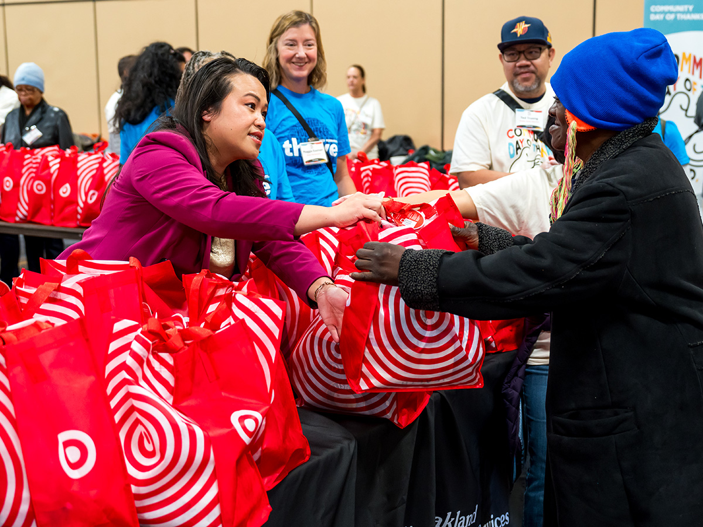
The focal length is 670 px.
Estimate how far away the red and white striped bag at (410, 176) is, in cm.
321.3
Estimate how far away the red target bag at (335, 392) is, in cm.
149.0
